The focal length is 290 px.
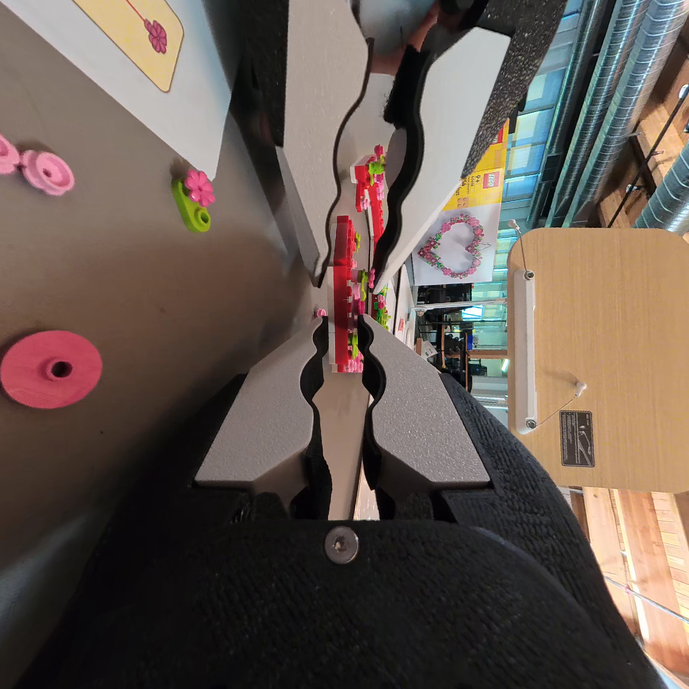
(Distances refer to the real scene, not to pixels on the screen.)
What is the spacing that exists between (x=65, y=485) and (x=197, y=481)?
1.14 inches

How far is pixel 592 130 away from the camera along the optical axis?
449.9cm

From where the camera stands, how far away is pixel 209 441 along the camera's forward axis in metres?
0.073

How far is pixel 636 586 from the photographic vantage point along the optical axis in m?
3.754

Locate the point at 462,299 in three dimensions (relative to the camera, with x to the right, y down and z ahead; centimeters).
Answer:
(176.1, -68.0, 433.0)

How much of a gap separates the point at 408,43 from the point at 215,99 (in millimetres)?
73

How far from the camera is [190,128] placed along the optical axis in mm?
92

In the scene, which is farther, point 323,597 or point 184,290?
point 184,290

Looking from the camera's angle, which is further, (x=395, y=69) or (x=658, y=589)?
(x=658, y=589)

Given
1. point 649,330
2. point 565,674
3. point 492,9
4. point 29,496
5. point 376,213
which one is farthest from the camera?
point 649,330

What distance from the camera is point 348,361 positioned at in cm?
15.3

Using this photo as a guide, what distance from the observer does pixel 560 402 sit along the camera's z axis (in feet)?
1.237

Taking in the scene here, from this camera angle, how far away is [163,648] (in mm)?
40

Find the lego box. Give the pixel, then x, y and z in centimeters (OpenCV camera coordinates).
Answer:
(473, 209), at (20.1, -21.1, 44.9)

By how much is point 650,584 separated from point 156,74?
6.179 meters

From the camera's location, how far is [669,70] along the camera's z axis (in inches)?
137.57

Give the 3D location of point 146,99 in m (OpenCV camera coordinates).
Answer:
(-0.054, -0.067, 0.079)

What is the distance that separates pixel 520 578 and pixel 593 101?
6654mm
